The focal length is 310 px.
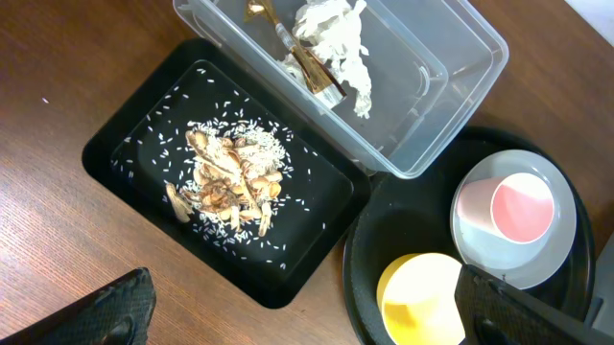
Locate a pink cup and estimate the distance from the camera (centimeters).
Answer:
(518, 205), 33.6 centimeters

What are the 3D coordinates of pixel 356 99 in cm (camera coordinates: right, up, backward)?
(6.0, 9.2, -38.6)

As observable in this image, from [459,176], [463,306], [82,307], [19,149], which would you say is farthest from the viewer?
[459,176]

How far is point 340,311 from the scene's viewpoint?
39.3 cm

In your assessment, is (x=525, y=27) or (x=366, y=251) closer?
(x=366, y=251)

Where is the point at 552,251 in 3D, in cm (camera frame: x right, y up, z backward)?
(34.1, -10.9, -43.1)

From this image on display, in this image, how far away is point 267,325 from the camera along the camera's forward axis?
1.238 ft

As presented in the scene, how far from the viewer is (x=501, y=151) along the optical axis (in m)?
0.41

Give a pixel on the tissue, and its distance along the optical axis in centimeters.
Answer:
(331, 34), 36.1 centimeters

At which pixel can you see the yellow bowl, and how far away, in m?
(422, 297), 0.406 m

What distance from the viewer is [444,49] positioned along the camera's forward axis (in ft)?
1.25

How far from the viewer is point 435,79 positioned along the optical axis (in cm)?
41.4

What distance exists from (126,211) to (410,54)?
402 millimetres

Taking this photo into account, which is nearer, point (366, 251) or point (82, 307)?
point (82, 307)

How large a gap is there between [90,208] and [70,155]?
0.205 ft

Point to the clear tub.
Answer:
(432,57)

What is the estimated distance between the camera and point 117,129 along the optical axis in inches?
13.27

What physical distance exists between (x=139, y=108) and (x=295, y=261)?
252 millimetres

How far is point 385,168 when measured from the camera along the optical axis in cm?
31.0

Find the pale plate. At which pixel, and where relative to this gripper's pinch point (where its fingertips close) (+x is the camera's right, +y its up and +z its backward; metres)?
(552, 259), offset (0.340, -0.085, -0.332)

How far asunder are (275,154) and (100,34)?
0.24 m

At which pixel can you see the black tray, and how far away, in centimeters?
[126, 144], 35.2 centimeters

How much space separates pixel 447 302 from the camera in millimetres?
407
